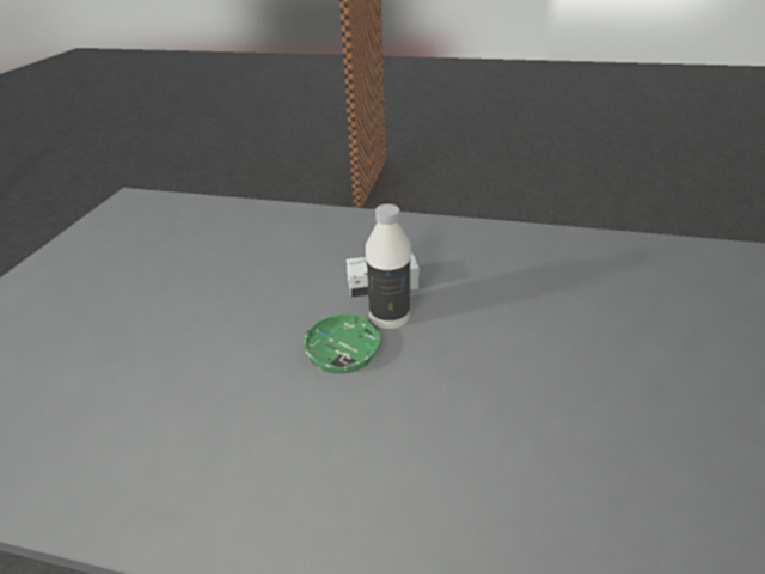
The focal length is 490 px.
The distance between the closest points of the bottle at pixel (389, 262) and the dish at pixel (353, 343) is 0.01 meters.
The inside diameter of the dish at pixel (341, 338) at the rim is 0.10 meters.
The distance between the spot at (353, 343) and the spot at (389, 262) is 0.13 meters.
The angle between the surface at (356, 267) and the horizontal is 0 deg.
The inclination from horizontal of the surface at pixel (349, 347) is 0 deg.
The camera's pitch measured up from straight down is 52 deg.
